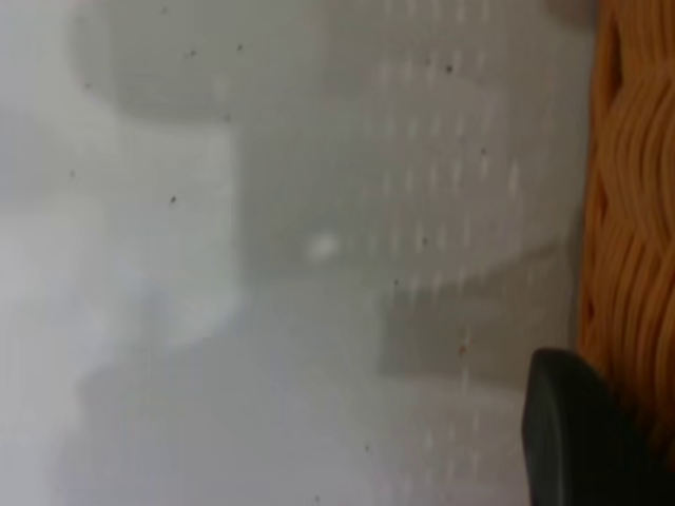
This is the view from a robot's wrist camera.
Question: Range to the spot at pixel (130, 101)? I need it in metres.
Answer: Depth: 0.15 metres.

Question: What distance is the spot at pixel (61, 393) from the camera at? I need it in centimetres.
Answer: Its depth is about 16 centimetres.

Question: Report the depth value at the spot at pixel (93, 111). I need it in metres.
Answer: 0.15 metres.

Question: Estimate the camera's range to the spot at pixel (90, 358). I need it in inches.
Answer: 6 inches, roughly.

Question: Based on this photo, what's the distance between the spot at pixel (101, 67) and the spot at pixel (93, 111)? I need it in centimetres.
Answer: They're about 1 centimetre apart.

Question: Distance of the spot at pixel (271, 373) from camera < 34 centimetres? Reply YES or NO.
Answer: YES

